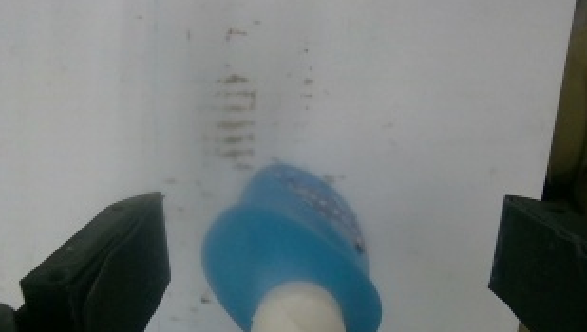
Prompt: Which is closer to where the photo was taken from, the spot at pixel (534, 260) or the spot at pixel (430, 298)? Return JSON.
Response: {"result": "spot at pixel (534, 260)"}

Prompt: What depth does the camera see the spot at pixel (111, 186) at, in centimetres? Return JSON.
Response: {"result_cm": 33.1}

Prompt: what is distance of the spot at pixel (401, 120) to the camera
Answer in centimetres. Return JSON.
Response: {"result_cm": 31.3}

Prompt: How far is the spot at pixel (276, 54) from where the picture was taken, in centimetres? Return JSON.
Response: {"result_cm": 31.1}

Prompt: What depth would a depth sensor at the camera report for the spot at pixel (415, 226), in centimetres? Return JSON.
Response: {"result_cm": 32.2}

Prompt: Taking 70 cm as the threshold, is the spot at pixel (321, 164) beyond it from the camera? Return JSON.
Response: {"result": false}

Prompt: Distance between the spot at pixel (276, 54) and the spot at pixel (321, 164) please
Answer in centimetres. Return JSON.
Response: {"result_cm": 8.9}

